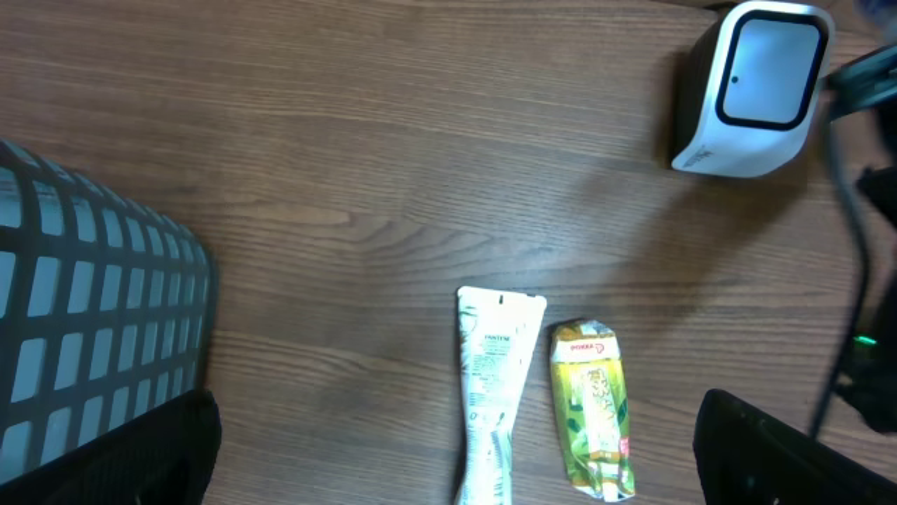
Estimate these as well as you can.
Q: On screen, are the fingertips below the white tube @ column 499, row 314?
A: yes
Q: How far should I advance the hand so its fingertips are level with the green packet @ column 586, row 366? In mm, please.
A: 220 millimeters
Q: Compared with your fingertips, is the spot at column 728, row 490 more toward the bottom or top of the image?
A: bottom
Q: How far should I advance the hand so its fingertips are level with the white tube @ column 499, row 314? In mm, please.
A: 260 millimeters
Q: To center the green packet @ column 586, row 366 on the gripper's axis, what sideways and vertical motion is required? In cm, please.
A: right by 11 centimeters and down by 17 centimeters
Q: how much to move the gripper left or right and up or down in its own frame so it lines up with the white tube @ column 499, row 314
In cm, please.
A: right by 4 centimeters and down by 15 centimeters
